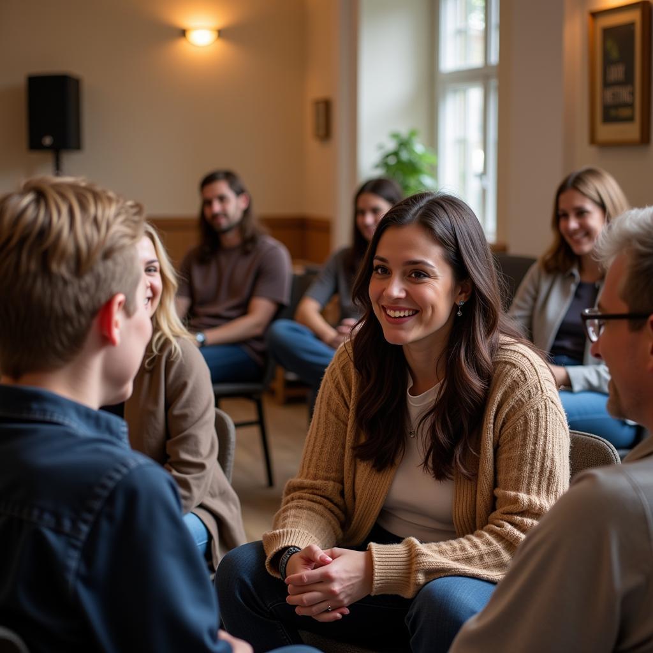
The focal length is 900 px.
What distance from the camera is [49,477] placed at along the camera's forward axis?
0.91 m

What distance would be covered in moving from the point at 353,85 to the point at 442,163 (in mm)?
817

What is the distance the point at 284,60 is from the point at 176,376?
219 inches

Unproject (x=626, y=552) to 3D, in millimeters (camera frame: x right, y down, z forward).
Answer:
(317, 239, 951)

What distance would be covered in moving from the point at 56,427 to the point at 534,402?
96 centimetres

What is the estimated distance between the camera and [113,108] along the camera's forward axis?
6793 mm

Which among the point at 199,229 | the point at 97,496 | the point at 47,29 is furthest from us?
the point at 47,29

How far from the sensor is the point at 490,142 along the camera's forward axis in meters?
5.39

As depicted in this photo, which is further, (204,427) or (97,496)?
(204,427)

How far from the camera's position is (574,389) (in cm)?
312

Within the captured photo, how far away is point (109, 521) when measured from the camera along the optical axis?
904 millimetres

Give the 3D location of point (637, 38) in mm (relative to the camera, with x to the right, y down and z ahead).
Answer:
(1226, -1136, 3553)

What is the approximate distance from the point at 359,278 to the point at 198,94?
5428 millimetres

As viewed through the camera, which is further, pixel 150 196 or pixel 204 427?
pixel 150 196

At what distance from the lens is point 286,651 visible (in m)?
1.21

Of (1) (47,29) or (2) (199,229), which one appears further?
(1) (47,29)

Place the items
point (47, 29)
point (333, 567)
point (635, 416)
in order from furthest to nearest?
point (47, 29)
point (333, 567)
point (635, 416)

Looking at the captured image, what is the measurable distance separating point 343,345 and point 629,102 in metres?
2.28

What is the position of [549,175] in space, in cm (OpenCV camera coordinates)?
(105, -71, 423)

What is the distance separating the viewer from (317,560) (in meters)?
1.63

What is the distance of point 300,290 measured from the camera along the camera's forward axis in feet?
14.8

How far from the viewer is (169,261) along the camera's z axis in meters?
2.21

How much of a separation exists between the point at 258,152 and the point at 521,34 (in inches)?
127
